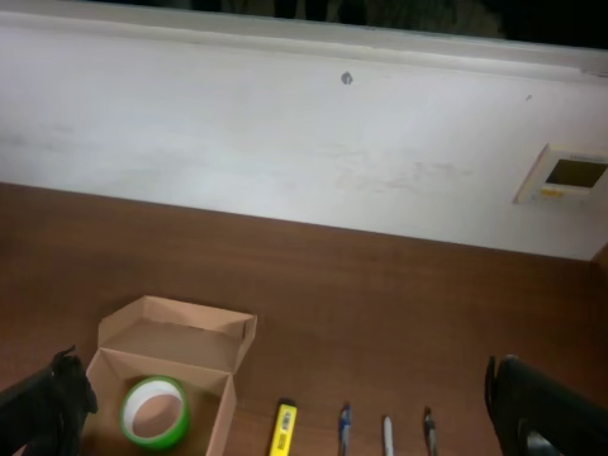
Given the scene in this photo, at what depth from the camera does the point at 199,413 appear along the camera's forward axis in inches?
23.68

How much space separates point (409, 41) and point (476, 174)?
26.8 cm

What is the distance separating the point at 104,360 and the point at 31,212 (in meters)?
0.476

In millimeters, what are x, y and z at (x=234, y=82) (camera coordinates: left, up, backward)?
(114, 239, -672)

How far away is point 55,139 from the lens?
31.73 inches

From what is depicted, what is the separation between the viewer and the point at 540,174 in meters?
0.718

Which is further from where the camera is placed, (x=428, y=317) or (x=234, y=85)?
(x=428, y=317)

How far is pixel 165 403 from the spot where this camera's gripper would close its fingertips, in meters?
0.595

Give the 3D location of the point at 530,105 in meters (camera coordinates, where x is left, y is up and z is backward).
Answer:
(-0.349, 0.189, -0.641)

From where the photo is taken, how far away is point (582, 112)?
0.638m

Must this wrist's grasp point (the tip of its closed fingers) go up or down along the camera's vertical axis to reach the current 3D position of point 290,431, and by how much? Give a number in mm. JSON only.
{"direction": "down", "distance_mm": 255}

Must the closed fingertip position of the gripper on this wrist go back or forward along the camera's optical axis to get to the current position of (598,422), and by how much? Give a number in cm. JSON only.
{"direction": "back", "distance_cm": 2.9}

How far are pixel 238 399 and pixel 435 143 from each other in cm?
52.6

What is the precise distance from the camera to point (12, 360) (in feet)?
2.078

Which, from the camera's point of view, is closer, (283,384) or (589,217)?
(283,384)

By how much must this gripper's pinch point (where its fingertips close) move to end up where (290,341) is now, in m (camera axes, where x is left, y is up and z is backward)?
(0.020, -0.157, -0.600)

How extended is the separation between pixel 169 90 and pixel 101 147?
21.7 centimetres

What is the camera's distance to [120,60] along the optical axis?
0.665m

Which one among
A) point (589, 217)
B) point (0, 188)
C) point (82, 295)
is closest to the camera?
point (82, 295)

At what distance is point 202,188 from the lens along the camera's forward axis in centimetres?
85.2

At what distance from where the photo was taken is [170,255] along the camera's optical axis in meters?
0.802

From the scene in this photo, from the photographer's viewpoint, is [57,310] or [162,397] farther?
[57,310]

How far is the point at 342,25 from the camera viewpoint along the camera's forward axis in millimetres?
649

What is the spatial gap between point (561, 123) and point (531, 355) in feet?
1.269

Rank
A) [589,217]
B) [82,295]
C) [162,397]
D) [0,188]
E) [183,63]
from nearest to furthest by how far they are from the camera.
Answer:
[162,397] → [183,63] → [82,295] → [589,217] → [0,188]

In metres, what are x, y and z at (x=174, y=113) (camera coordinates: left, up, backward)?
(0.233, 0.205, -0.728)

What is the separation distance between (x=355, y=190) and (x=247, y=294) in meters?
0.287
